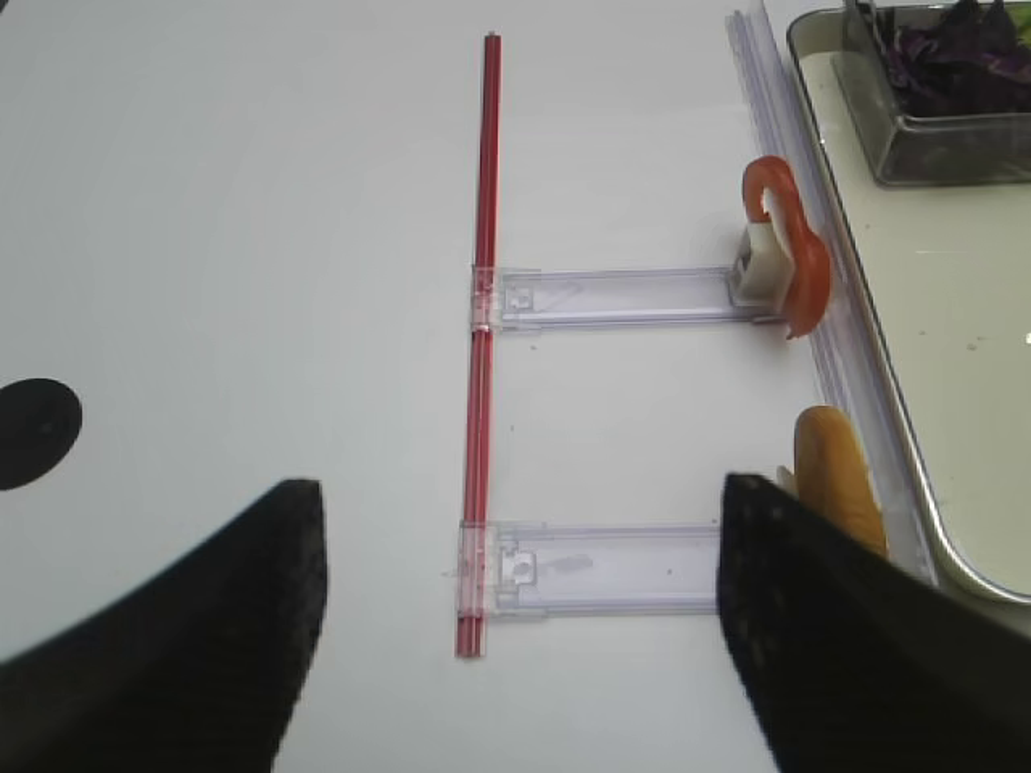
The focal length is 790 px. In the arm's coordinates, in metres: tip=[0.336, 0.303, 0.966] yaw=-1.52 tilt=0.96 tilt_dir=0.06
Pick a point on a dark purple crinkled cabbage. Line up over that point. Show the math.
Dark purple crinkled cabbage: pixel (964, 65)
Where the gripper would land: (527, 735)
Gap right in the image: about 0.247 m
Gap up in the image: about 0.328 m
Image right, in the arm's axes = (cos(yaw), sin(yaw)) = (cos(-1.52), sin(-1.52)) = (0.051, -0.999)
Image up, in the arm's axes = (-sin(yaw), cos(yaw)) = (0.999, 0.051)
Move = gap right * image right + gap up * image up = 0.247 * (0.051, -0.999) + 0.328 * (0.999, 0.051) = (0.340, -0.230) m
Target = tip + move = (0.336, 0.303) + (0.340, -0.230) = (0.676, 0.073) m
Distance to move = sqrt(0.340^2 + (-0.230)^2) = 0.410 m
Lined up already (within 0.02 m)? 0.410 >= 0.02, so no
